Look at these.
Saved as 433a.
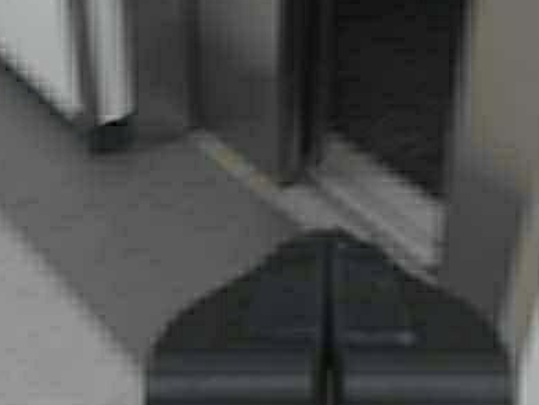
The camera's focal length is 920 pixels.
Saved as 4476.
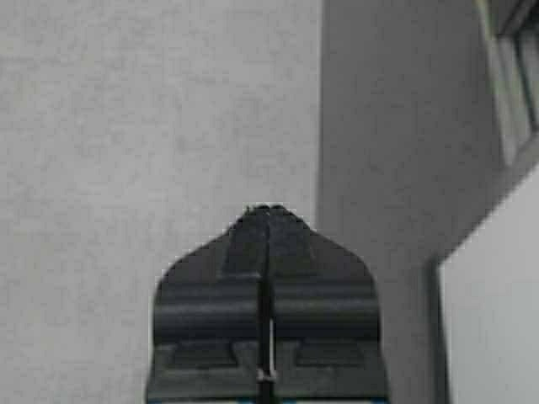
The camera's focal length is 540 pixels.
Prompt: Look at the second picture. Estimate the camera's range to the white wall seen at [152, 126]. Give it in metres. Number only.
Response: 1.18

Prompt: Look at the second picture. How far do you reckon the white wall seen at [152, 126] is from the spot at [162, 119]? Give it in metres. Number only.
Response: 0.03

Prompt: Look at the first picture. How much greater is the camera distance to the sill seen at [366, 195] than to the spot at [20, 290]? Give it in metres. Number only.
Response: 0.25

